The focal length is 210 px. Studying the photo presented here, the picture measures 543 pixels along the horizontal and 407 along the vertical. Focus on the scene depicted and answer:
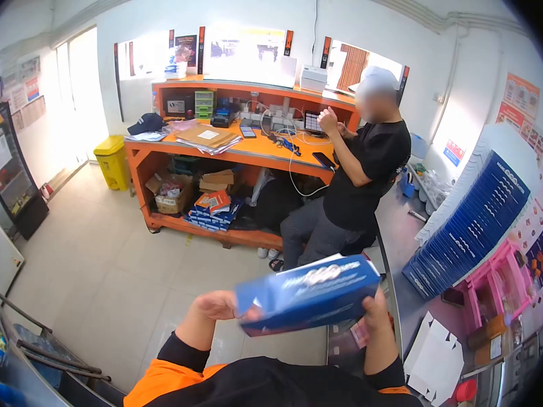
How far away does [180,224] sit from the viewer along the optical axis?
162.3 centimetres

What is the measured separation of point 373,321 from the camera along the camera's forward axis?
0.980 feet

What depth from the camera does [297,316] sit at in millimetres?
282

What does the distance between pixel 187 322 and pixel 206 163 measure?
5.695ft

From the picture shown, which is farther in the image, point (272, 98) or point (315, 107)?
point (272, 98)

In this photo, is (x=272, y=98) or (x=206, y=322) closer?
(x=206, y=322)

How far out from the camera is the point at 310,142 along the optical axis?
50.59 inches

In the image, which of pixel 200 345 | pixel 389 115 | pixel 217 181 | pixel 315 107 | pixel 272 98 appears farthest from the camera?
pixel 217 181

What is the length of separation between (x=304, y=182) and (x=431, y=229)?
1308mm

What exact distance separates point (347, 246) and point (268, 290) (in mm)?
791

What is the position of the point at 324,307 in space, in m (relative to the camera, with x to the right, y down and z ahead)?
(0.085, 0.158, 0.286)

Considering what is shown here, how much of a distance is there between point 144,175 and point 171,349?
1.491 m

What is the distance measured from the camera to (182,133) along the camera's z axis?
3.745ft

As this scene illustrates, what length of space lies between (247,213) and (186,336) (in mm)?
1606

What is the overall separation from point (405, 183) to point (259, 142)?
938 mm

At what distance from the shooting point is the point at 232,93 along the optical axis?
1664 mm

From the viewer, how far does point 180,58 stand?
113.8 centimetres

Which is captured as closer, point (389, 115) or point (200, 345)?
point (200, 345)

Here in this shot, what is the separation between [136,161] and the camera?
1.264 metres

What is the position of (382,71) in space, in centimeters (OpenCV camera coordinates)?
(51.8, -60.2, 71.2)

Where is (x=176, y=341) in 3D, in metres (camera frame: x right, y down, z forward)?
(-0.177, 0.265, 0.305)

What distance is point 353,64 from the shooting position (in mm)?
2182

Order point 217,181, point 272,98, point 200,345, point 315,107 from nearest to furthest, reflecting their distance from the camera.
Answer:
point 200,345, point 315,107, point 272,98, point 217,181
